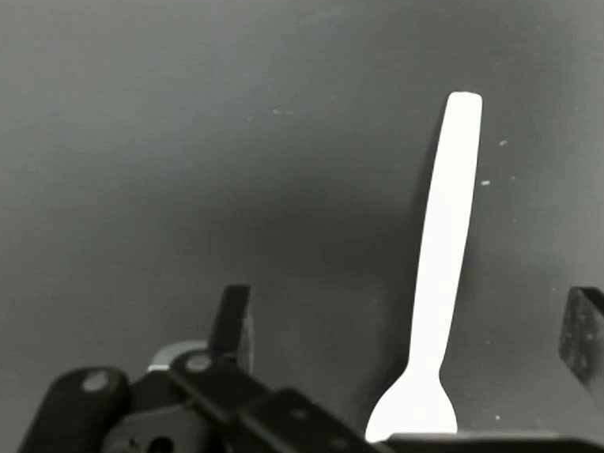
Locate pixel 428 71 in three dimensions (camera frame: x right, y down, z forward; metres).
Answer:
(0.038, -0.047, 0.177)

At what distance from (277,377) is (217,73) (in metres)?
0.11

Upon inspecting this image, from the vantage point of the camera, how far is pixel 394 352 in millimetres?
203

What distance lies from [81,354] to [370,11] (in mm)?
152

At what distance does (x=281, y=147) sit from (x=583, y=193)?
97 millimetres

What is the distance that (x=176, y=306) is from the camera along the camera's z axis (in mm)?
201

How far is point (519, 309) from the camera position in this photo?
19.7 centimetres

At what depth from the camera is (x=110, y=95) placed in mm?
182

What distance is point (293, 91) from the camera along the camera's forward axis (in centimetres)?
18.0

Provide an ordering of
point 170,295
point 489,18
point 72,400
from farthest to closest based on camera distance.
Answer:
point 170,295 → point 489,18 → point 72,400

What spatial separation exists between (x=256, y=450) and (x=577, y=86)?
147 millimetres

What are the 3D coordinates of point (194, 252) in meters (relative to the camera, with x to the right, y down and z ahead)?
(-0.036, 0.009, 0.195)

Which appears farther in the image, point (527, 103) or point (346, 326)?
point (346, 326)

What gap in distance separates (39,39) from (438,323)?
0.16 metres

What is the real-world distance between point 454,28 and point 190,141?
88 millimetres

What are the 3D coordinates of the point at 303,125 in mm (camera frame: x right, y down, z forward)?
(0, -32, 183)

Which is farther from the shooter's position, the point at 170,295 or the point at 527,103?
the point at 170,295

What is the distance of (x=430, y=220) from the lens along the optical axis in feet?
0.61

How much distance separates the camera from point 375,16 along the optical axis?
0.568 feet

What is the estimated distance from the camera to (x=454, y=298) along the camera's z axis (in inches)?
7.62

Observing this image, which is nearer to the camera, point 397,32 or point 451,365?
point 397,32

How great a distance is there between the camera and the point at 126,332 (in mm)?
205

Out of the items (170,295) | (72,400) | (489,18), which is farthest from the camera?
(170,295)
